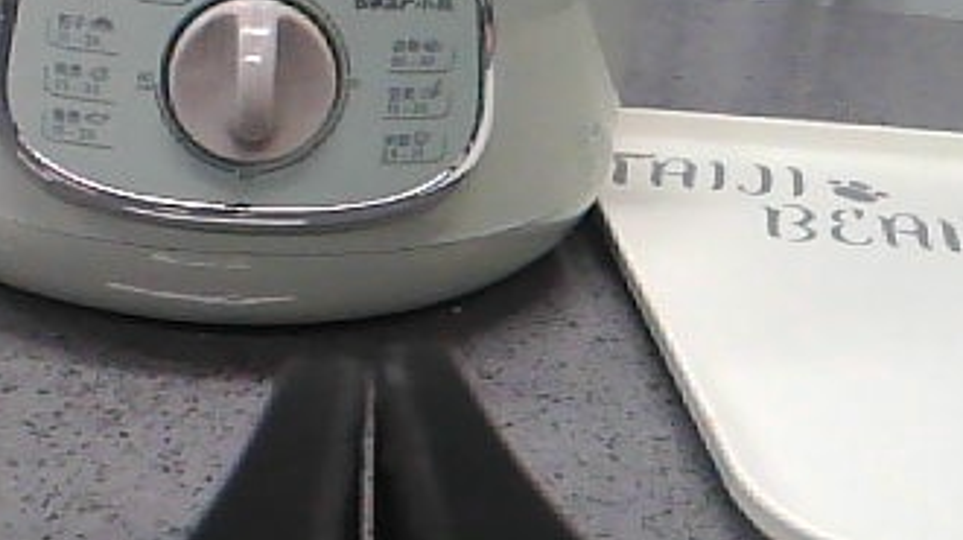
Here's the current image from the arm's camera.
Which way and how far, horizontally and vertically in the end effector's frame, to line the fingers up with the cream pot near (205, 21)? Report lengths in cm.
left by 3.0 centimeters, then down by 3.2 centimeters
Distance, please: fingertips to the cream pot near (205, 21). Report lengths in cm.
20.6 centimeters
